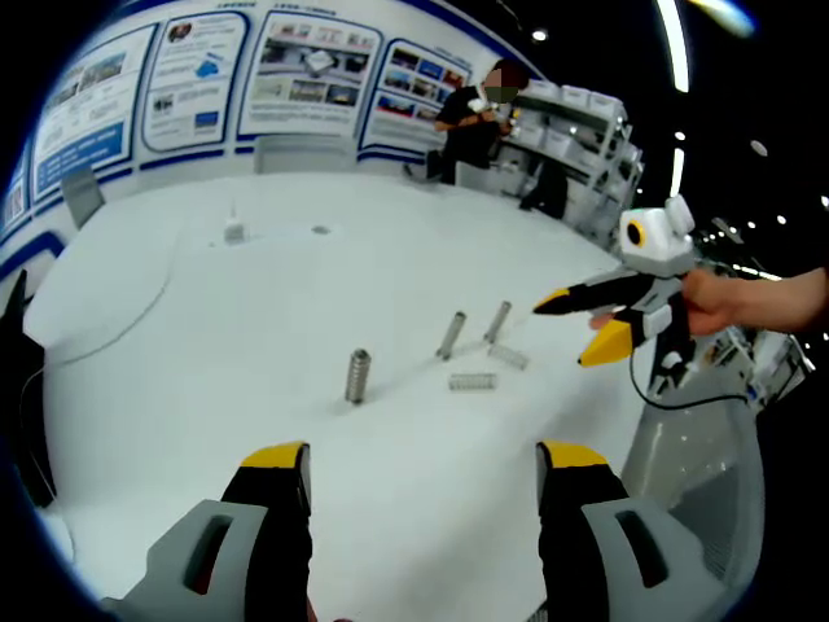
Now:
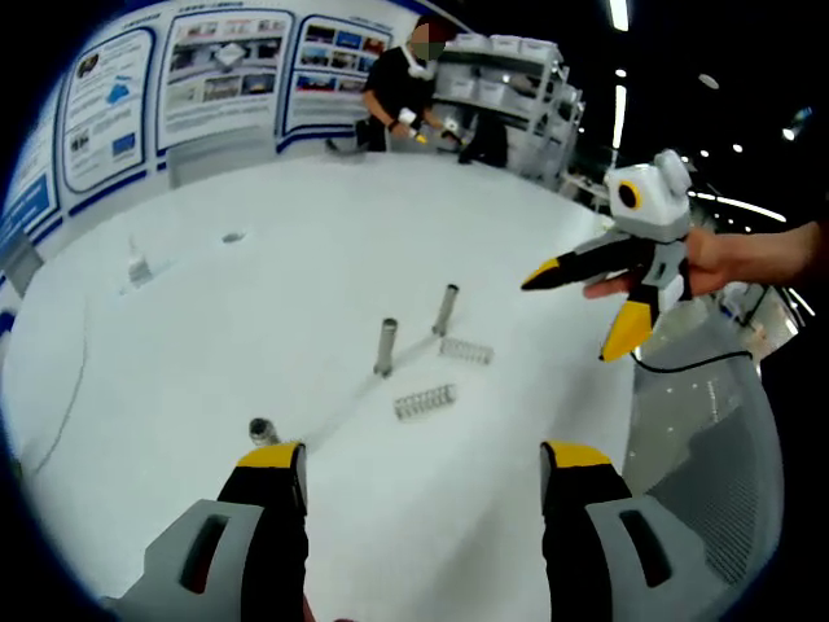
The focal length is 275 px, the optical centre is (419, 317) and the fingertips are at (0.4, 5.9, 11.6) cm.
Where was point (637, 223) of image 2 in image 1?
[642, 259]
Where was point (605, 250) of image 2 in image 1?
[612, 284]
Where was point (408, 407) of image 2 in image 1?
[459, 383]
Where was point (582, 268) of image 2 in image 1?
[590, 300]
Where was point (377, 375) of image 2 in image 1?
[438, 357]
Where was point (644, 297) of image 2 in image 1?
[628, 318]
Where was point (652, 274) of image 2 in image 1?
[642, 302]
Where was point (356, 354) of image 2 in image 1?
[424, 339]
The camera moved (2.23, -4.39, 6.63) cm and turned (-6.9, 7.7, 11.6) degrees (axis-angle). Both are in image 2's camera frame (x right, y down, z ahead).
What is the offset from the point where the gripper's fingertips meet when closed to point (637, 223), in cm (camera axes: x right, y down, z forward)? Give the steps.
In image 1: (642, 259)
Lens distortion: too large to triangulate
Estimated depth ≈ 17.4 cm
Right of the camera ≈ 19.2 cm
Down from the camera ≈ -8.2 cm
From the fingertips = (right, down, depth) - fingertips = (19.2, -8.2, 17.4) - (0.4, 5.9, 11.6) = (18.8, -14.1, 5.8) cm
Is that point where the fingertips would close? no
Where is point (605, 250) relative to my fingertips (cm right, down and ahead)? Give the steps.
In image 1: (612, 284)
Lens distortion: too large to triangulate
Estimated depth ≈ 21.7 cm
Right of the camera ≈ 18.1 cm
Down from the camera ≈ -6.4 cm
From the fingertips = (right, down, depth) - fingertips = (18.1, -6.4, 21.7) - (0.4, 5.9, 11.6) = (17.7, -12.3, 10.1) cm
Is that point where the fingertips would close? no
